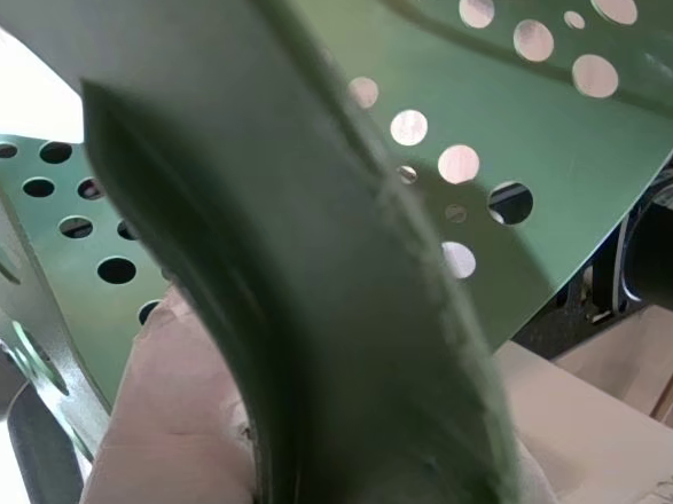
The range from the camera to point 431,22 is 25.7 cm.
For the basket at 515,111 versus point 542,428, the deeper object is point 542,428.
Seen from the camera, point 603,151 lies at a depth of 23.7 cm.
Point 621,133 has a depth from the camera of 23.6 cm.
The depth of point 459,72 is 25.5 cm.
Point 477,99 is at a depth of 25.2 cm.
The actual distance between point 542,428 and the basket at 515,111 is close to 13.7 cm.
